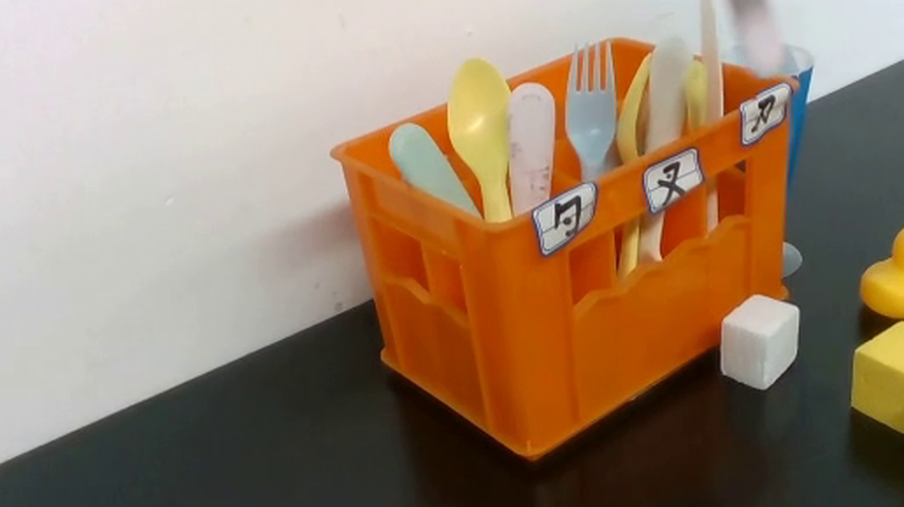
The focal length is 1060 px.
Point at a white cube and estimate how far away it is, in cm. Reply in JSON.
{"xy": [760, 328], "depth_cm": 53.7}
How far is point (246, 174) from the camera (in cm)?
59.7
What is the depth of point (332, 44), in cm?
59.9
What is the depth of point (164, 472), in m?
0.550
